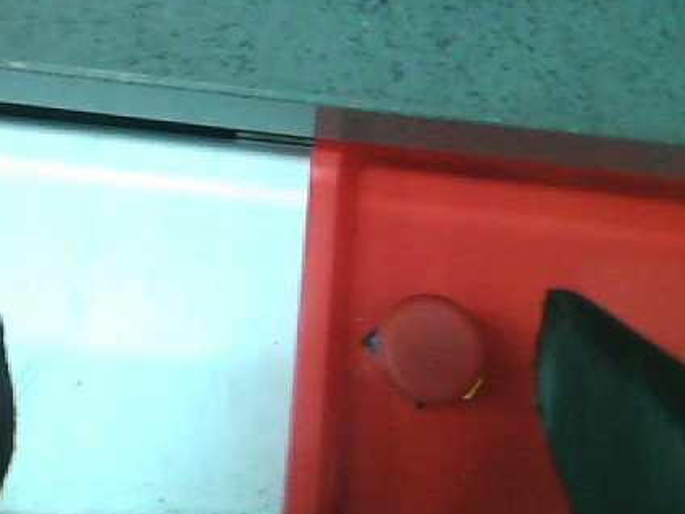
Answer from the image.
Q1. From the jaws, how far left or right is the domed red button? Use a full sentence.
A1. Laterally, the domed red button lies away from the gripper tips by 53 millimeters right.

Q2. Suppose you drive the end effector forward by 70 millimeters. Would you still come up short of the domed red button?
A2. Yes.

